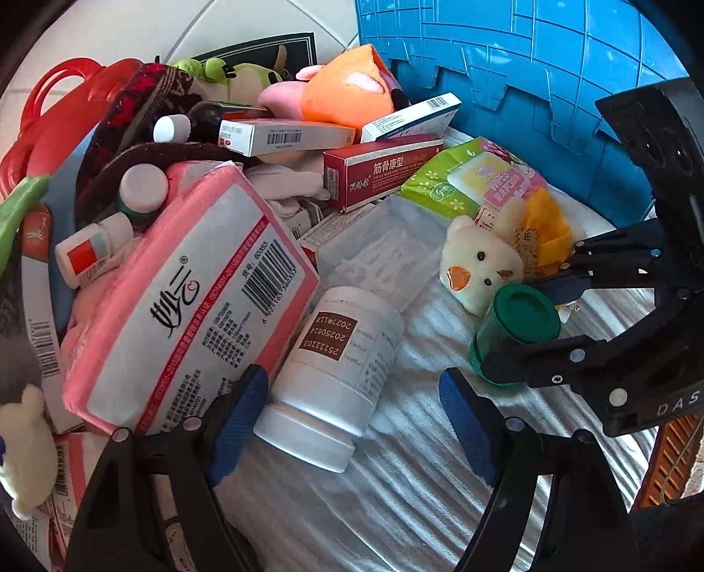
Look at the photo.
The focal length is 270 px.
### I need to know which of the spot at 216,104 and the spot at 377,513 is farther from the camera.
the spot at 216,104

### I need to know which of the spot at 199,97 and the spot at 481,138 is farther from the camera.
the spot at 481,138

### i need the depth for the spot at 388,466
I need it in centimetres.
about 11.2 centimeters

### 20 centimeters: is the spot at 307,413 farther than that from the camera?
no

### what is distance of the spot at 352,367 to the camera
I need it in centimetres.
about 11.1 centimeters

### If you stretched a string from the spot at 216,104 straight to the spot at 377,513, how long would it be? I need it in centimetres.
about 30.1 centimeters

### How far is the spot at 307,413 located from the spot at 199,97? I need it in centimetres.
about 28.8 centimeters

